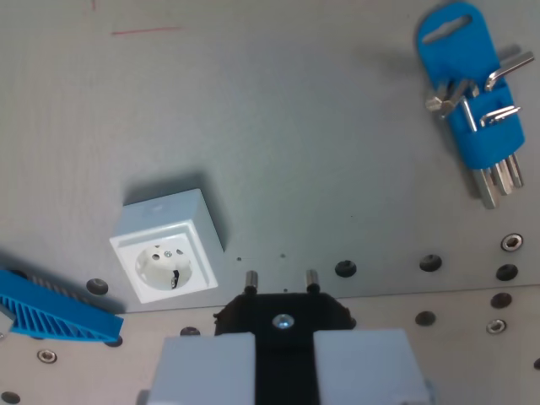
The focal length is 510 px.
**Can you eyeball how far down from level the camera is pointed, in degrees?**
61 degrees

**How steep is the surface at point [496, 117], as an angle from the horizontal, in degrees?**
20 degrees

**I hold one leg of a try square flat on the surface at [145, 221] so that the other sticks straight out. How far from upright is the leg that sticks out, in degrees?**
89 degrees

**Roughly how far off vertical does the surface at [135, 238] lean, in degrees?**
45 degrees

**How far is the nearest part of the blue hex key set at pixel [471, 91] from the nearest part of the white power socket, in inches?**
6.6 inches

